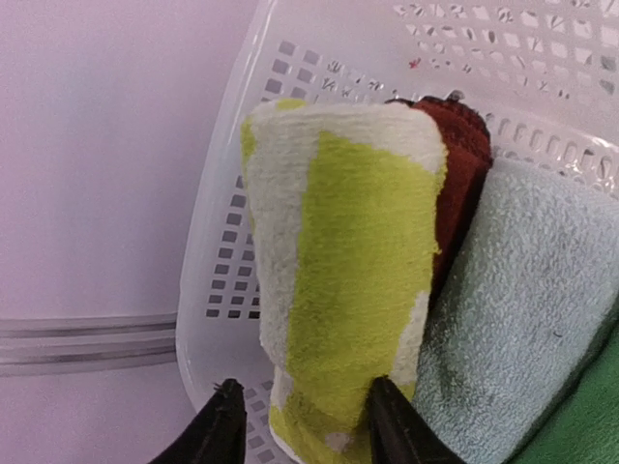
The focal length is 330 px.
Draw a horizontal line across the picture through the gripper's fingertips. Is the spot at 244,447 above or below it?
below
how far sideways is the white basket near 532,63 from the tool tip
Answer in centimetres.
right 9.3 centimetres
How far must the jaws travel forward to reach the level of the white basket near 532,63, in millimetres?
roughly 60 millimetres
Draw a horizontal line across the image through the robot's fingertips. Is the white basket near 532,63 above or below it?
above
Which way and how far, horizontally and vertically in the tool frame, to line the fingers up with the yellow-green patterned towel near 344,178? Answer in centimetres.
right 0.8 centimetres, up 6.6 centimetres
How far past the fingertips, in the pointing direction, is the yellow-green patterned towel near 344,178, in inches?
roughly 0.3 inches
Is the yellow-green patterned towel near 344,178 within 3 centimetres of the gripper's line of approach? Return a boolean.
false
